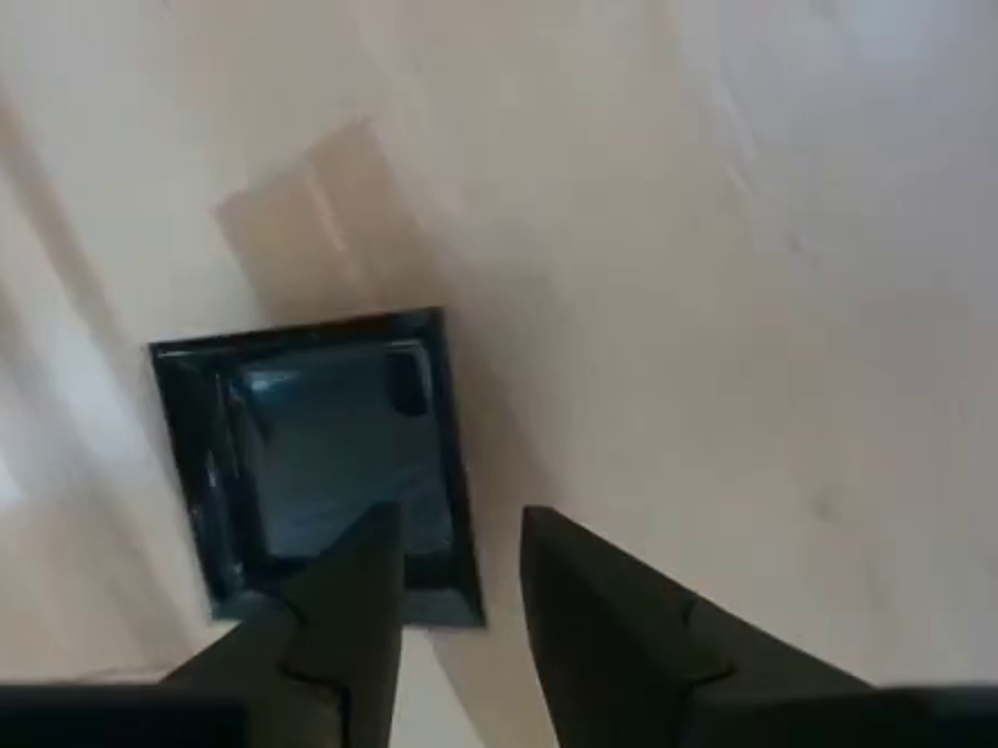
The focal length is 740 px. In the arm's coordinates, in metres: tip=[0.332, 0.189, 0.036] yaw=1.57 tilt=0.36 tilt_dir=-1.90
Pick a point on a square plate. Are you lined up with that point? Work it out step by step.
Square plate: at (321, 460)
Where the gripper would land: (516, 454)
Offset right in the picture: about -0.038 m
Offset up in the picture: about -0.002 m
Picture right, in the arm's axes = (cos(yaw), sin(yaw)) = (cos(1.57), sin(1.57)) = (0.001, 1.000)
Picture up, in the arm's axes = (-sin(yaw), cos(yaw)) = (-1.000, 0.001)
Move = offset right * picture right + offset up * picture up = -0.038 * (0.001, 1.000) + (-0.002) * (-1.000, 0.001) = (0.002, -0.038) m
New position = tip + move = (0.332, 0.189) + (0.002, -0.038) = (0.334, 0.151) m
Length of the move = sqrt(0.002^2 + (-0.038)^2) = 0.038 m
Lined up (within 0.02 m)? 0.038 >= 0.02, so no
